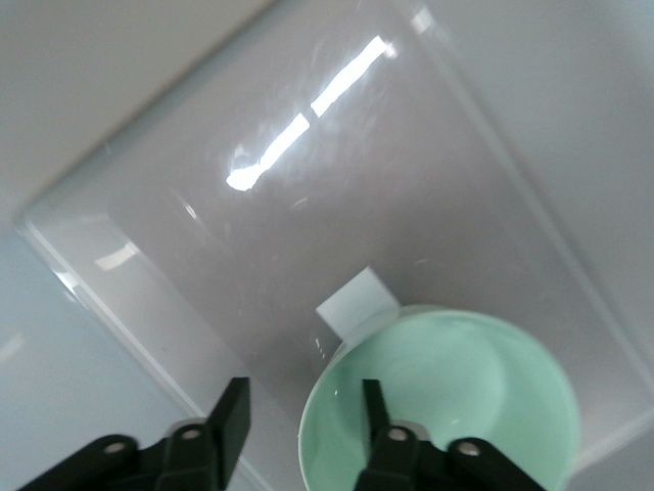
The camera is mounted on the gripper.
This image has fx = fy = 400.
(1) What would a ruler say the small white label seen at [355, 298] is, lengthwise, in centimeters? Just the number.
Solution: 3.6
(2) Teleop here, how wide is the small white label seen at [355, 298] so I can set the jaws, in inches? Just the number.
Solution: 0.9
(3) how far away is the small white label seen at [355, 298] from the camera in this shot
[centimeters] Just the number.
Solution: 20.6
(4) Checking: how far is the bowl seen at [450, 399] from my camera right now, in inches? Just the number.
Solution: 8.5
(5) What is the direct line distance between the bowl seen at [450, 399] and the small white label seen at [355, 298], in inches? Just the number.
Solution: 3.1
